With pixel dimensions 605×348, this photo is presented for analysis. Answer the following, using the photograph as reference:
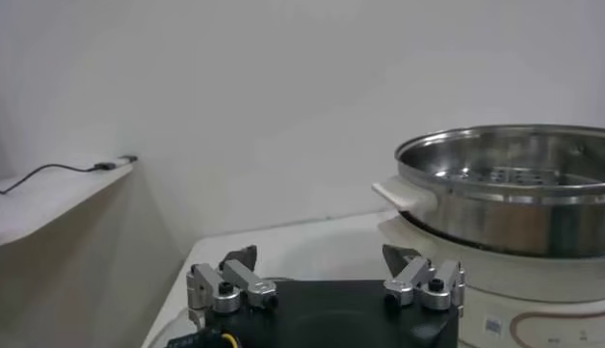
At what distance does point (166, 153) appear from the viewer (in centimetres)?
72.1

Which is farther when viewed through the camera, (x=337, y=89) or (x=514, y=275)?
(x=337, y=89)

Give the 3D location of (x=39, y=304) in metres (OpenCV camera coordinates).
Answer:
(-0.682, 0.336, 0.808)

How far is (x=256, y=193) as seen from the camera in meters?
0.761

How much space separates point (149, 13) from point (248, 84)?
0.234 metres

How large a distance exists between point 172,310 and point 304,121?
1.493ft

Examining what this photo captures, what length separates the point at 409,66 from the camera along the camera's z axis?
699mm

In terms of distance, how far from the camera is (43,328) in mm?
825

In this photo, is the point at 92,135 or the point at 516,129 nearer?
the point at 516,129

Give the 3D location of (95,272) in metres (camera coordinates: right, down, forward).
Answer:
(-0.524, 0.249, 0.793)

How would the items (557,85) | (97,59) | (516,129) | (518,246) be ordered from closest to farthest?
(518,246)
(516,129)
(97,59)
(557,85)

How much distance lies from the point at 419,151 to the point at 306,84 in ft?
0.992

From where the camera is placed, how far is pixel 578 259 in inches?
11.43

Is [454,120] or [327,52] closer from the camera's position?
[327,52]

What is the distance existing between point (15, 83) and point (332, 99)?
0.667 metres

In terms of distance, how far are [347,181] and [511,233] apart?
0.470 metres

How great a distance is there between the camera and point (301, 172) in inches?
29.60

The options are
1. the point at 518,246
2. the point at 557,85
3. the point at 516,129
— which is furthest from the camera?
the point at 557,85

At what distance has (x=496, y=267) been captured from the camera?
0.326 metres

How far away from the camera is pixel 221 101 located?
0.695 metres

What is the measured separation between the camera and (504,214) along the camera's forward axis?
306mm

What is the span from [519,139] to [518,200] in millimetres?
282

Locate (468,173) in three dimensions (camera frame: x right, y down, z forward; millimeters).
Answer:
(279, -2, 533)
